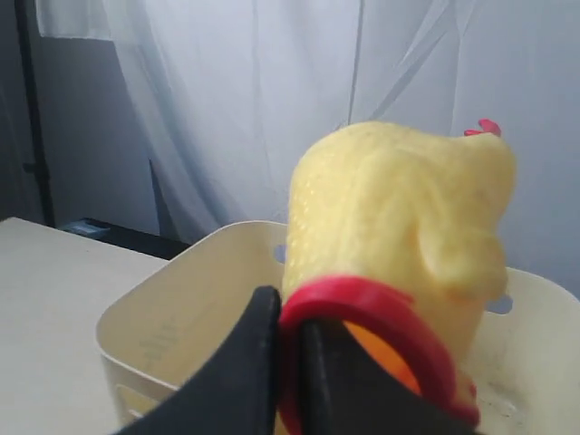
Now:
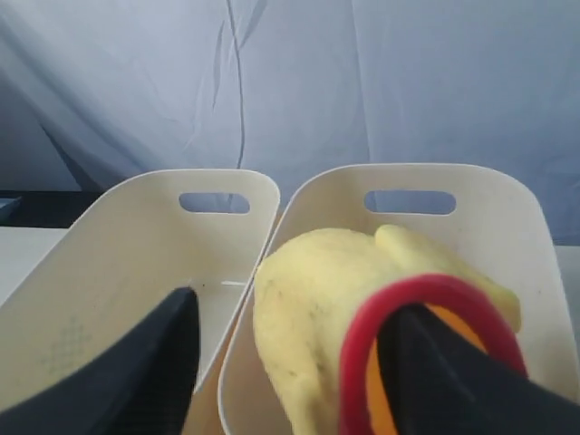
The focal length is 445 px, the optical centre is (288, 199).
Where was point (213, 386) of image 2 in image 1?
hidden
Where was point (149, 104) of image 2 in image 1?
[255, 173]
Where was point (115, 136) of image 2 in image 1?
[215, 193]
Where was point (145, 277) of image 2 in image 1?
[226, 307]
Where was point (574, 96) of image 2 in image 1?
out of view
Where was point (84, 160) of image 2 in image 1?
[175, 209]
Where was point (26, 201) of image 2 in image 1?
[111, 232]
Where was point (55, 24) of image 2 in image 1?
[204, 96]
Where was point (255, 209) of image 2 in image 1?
hidden
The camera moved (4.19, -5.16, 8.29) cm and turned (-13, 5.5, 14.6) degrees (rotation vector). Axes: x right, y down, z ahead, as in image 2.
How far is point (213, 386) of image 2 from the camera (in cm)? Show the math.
Same point in image 1: hidden, so can't triangulate
Estimated depth ~ 25.1 cm
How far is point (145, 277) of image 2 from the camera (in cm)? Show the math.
Same point in image 1: (226, 307)
Lens distortion: small
With the camera's turn undone = (226, 307) rotated by (13, -5.5, -14.6) degrees = (201, 223)
Disparity in x = 201 - 145 = 56 px
Pixels from centre = 201 - 288 = -87 px
Depth = (focal length * move right - pixels from centre * move ahead) / disparity = (445 * 4.19 - (-87) * 8.29) / 56 = (1864.55 - (-721.23)) / 56 = 2585.78 / 56 = 46.2 cm
